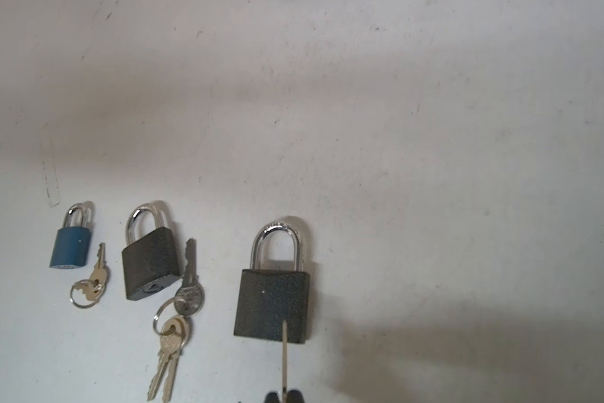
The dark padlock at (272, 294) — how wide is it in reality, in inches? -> Best guess: 1.3 inches.
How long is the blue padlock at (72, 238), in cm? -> That's around 4.6 centimetres.
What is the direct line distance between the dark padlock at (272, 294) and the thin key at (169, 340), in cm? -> Somewhere around 6.5 centimetres.
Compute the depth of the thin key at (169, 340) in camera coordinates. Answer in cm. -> Roughly 15.7 centimetres from the viewpoint.
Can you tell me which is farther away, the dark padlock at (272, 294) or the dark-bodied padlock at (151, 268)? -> I think the dark-bodied padlock.
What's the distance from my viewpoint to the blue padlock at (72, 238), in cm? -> It's about 20.2 centimetres away.
